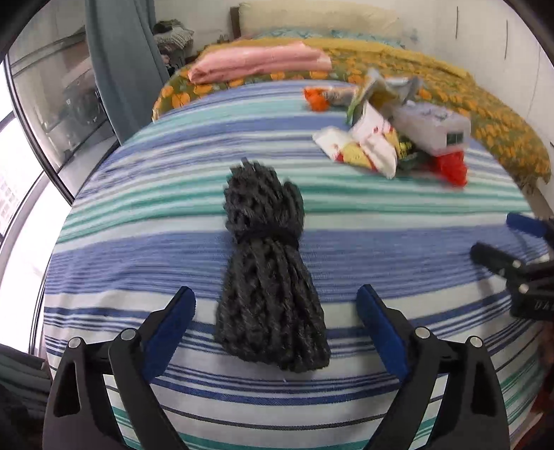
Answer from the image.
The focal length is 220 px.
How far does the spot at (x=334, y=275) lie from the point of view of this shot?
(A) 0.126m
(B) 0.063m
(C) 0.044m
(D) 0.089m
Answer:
(A) 0.126m
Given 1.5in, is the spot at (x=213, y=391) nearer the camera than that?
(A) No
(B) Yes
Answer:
(A) No
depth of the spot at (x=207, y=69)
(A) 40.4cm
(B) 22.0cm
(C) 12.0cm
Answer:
(A) 40.4cm
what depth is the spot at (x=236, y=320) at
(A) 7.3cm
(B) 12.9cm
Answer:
(A) 7.3cm
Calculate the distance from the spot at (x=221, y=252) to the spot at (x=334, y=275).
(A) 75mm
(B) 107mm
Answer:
(A) 75mm
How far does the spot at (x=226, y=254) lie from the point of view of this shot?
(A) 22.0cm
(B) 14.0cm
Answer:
(B) 14.0cm
